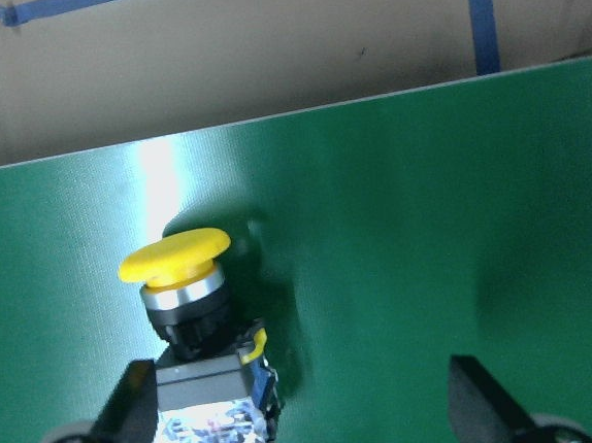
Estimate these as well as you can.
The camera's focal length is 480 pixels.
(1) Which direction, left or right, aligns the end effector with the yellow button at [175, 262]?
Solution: It's left for the yellow button at [175, 262].
